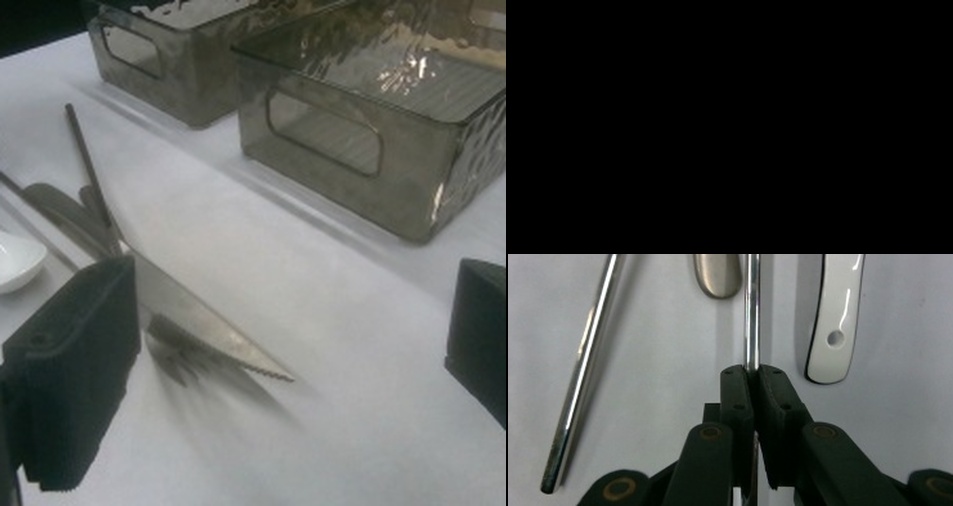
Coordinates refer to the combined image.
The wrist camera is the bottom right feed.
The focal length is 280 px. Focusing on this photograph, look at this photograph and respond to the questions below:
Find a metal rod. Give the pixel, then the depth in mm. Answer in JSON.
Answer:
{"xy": [584, 362], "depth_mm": 122}

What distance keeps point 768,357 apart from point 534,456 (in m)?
0.118

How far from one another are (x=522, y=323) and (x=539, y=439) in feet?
0.175

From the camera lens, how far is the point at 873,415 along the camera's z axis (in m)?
0.121

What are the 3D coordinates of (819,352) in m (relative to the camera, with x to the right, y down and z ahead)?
(0.035, -0.011, 0.110)

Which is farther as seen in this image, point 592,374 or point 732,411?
point 592,374

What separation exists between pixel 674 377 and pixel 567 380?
1.92 inches

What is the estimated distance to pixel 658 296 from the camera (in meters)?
0.116

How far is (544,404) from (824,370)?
0.410ft

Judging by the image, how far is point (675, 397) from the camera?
0.124 m

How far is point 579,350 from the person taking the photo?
12.1 centimetres

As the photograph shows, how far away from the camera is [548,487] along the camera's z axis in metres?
0.131

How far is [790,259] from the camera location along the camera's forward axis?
0.364 feet

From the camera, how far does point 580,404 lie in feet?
0.412

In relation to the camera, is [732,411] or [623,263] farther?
[623,263]

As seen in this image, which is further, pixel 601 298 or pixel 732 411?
pixel 601 298

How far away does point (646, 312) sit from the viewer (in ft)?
0.385

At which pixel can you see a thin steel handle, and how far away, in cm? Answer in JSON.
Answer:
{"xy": [751, 291], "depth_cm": 11.3}

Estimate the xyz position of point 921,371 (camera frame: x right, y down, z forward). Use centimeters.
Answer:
(8.0, -0.4, 11.7)
